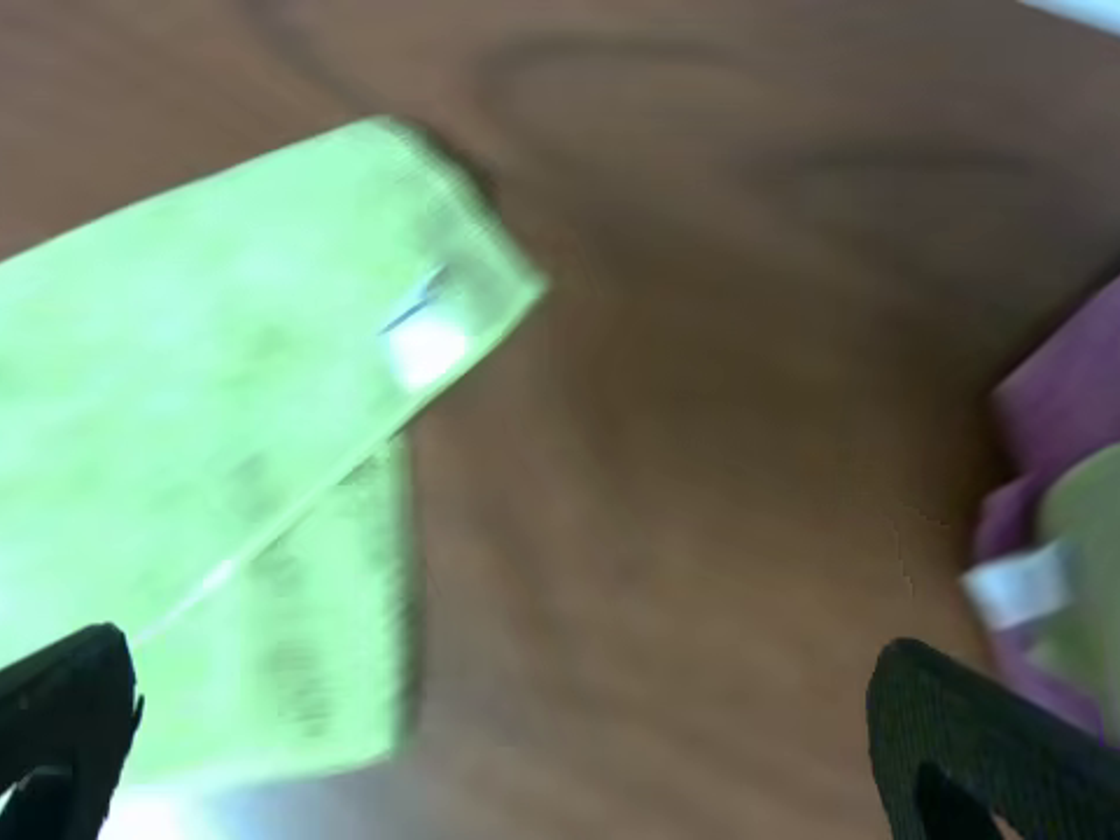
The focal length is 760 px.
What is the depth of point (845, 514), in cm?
25.1
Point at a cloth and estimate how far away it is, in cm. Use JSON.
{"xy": [89, 444], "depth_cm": 25.0}
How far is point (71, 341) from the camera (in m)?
0.255
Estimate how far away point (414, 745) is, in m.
0.238
